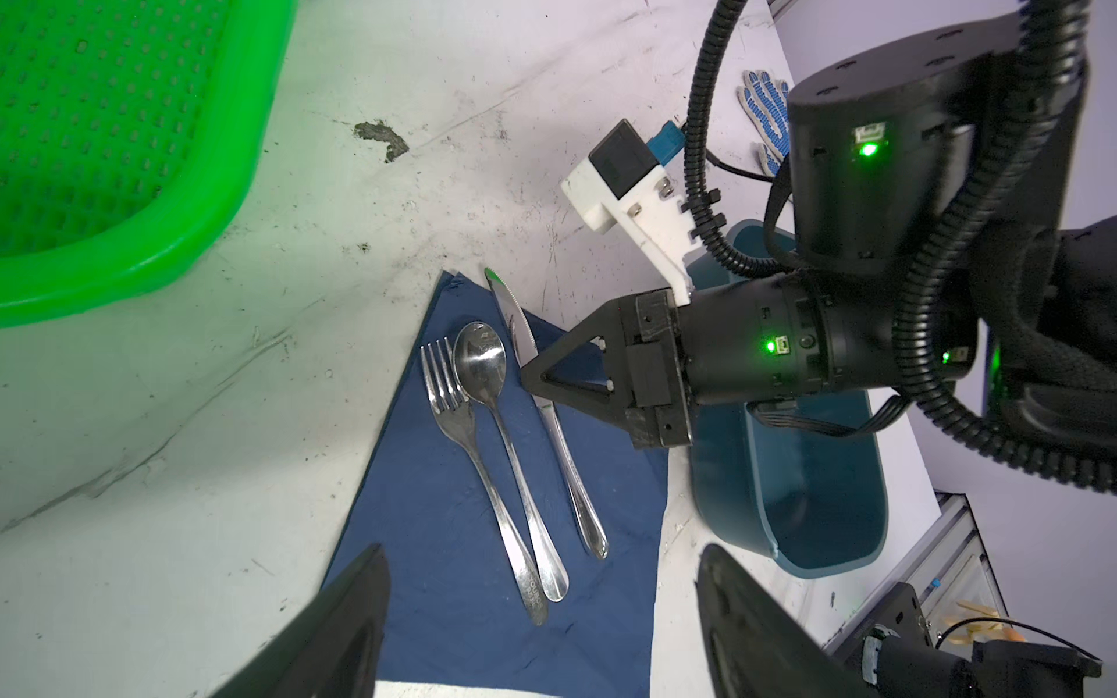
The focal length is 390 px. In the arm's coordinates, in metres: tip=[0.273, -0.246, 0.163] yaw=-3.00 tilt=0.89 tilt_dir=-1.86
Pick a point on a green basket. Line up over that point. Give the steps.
Green basket: at (137, 85)
Going straight down, the gripper lands at: (427, 522)
Gap right in the picture ≈ -0.160 m
Gap up in the picture ≈ 0.196 m
Picture right, in the arm's axes = (cos(yaw), sin(yaw)) = (cos(-3.00), sin(-3.00)) = (-0.990, -0.141)
Picture up, in the arm's axes = (-sin(yaw), cos(yaw)) = (0.141, -0.990)
Move = gap right × picture right + gap up × picture up = -0.160 × (-0.990, -0.141) + 0.196 × (0.141, -0.990) = (0.186, -0.171) m
Target = tip + move = (0.273, -0.246) + (0.186, -0.171) = (0.459, -0.417) m
Length of the move = √(0.186² + (-0.171)²) = 0.253 m
Already lined up (within 0.02 m)? 0.253 ≥ 0.02, so no
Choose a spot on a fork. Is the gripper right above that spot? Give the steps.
Fork: at (451, 408)
Going straight down, the gripper lands at: (427, 522)
Gap right in the picture ≈ 0.008 m
Gap up in the picture ≈ 0.058 m
Picture right, in the arm's axes = (cos(yaw), sin(yaw)) = (cos(-3.00), sin(-3.00)) = (-0.990, -0.141)
Picture up, in the arm's axes = (-sin(yaw), cos(yaw)) = (0.141, -0.990)
Move = gap right × picture right + gap up × picture up = 0.008 × (-0.990, -0.141) + 0.058 × (0.141, -0.990) = (0.000, -0.059) m
Target = tip + move = (0.273, -0.246) + (0.000, -0.059) = (0.273, -0.305) m
Length of the move = √(0.000² + (-0.059)²) = 0.059 m
Lined up (within 0.02 m)? 0.059 ≥ 0.02, so no
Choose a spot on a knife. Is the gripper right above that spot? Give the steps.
Knife: at (513, 316)
Going straight down, the gripper lands at: (427, 522)
Gap right in the picture ≈ 0.045 m
Gap up in the picture ≈ 0.119 m
Picture right, in the arm's axes = (cos(yaw), sin(yaw)) = (cos(-3.00), sin(-3.00)) = (-0.990, -0.141)
Picture up, in the arm's axes = (-sin(yaw), cos(yaw)) = (0.141, -0.990)
Move = gap right × picture right + gap up × picture up = 0.045 × (-0.990, -0.141) + 0.119 × (0.141, -0.990) = (-0.028, -0.124) m
Target = tip + move = (0.273, -0.246) + (-0.028, -0.124) = (0.245, -0.370) m
Length of the move = √((-0.028)² + (-0.124)²) = 0.127 m
Lined up (within 0.02 m)? 0.127 ≥ 0.02, so no
